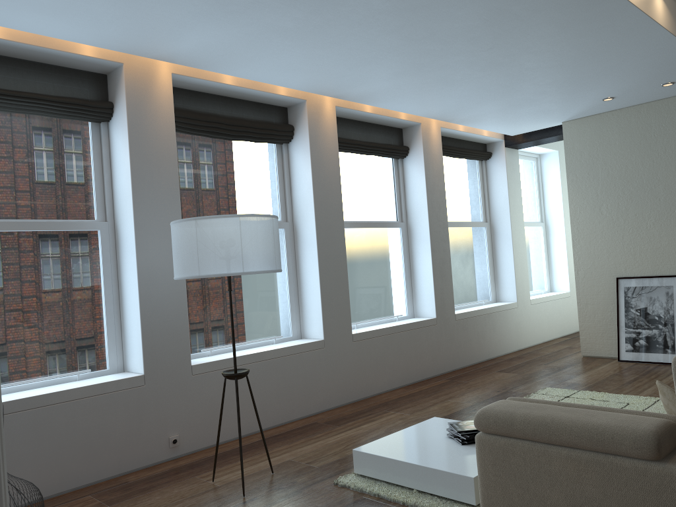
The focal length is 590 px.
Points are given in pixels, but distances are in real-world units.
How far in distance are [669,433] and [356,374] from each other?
3.95 m

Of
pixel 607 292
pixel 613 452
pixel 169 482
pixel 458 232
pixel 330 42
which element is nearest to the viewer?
pixel 613 452

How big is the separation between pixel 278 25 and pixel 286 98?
66.0 inches

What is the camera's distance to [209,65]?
4.55 metres

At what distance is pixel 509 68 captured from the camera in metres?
5.16

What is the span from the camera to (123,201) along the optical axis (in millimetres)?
4456

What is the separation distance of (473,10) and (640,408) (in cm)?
342

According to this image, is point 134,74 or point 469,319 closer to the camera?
point 134,74

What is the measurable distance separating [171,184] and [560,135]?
5.44 metres

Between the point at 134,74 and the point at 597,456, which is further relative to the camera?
the point at 134,74

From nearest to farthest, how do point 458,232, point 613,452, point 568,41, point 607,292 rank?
point 613,452
point 568,41
point 607,292
point 458,232

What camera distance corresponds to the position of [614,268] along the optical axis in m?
7.09

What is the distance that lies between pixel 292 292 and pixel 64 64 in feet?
9.19

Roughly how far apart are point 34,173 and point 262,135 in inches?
81.2

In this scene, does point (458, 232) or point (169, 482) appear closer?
point (169, 482)

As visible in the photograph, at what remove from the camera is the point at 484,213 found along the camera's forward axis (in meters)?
8.56

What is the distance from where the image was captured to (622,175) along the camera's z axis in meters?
6.99

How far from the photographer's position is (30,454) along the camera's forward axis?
12.3 feet

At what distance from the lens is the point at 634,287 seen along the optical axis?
272 inches

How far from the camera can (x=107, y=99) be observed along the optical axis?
4573 millimetres

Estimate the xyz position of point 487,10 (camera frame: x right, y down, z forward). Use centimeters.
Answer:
(100, -162, 390)

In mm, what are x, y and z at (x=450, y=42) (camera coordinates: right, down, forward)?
(853, -1599, 4437)

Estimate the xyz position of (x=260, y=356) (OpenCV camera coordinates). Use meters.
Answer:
(-0.67, 0.89, 5.09)
